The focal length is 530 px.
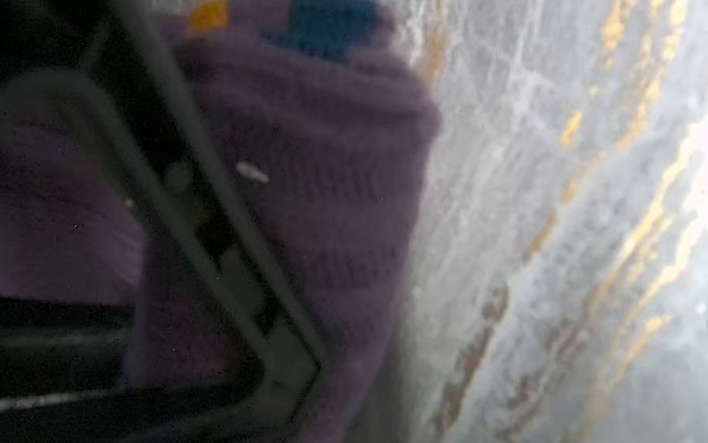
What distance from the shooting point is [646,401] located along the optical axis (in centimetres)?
9.3

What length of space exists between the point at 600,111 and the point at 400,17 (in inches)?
1.20

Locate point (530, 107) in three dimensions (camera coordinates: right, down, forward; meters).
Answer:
(0.025, -0.016, 0.083)

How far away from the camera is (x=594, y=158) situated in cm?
8.3

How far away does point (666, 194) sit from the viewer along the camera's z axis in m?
0.083

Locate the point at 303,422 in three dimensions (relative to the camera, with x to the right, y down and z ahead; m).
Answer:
(-0.009, 0.029, 0.086)

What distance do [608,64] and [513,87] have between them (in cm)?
1.2

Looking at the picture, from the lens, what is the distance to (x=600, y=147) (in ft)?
0.271

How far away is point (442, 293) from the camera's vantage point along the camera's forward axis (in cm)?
9.6

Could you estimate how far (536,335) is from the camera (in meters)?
0.094

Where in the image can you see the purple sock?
[321,177]

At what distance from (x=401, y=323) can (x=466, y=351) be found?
0.037ft

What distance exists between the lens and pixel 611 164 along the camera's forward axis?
0.273 feet

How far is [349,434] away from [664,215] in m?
0.065

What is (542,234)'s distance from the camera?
8.9 cm
